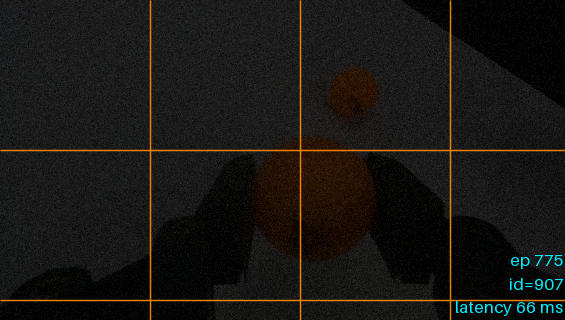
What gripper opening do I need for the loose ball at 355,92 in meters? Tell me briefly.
Just about 0.039 m.
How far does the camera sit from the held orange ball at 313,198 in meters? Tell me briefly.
Looks like 0.068 m.
